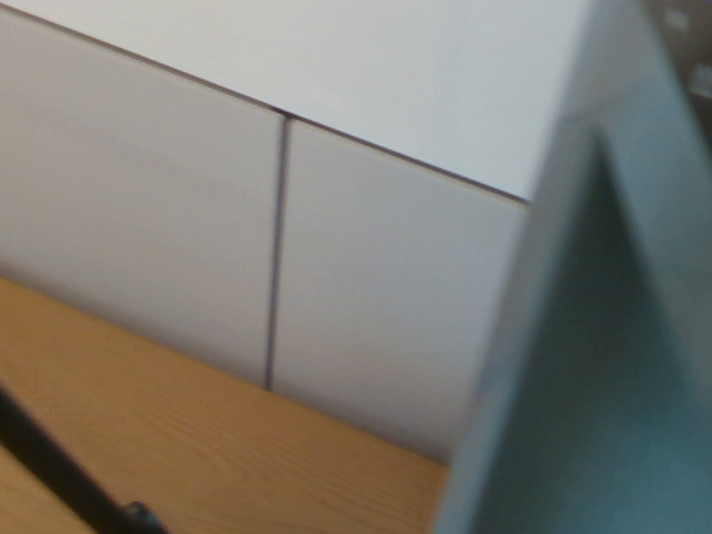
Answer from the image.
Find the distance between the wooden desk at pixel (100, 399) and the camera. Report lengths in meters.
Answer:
0.62 meters
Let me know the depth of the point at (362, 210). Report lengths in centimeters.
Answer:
56 centimeters
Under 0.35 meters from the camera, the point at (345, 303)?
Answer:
nope
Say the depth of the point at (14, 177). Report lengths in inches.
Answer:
25 inches
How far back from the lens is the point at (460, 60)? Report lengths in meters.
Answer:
0.48 meters
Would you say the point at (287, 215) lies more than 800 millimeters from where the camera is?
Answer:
nope
